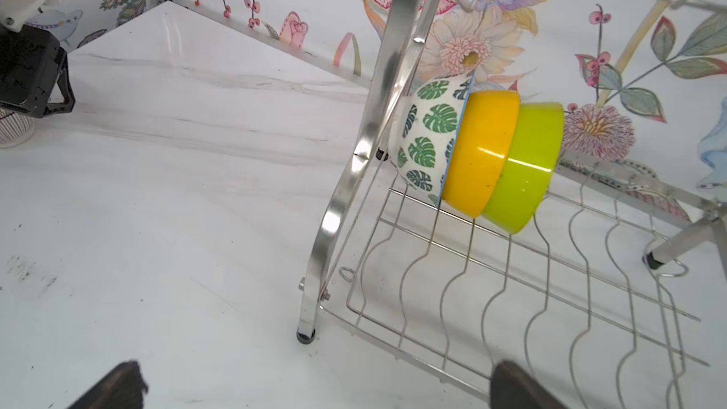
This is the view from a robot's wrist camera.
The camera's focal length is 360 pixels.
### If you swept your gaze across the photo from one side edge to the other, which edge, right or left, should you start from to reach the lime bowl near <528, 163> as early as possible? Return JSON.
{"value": "right"}

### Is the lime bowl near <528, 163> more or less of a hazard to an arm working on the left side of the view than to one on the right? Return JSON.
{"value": "less"}

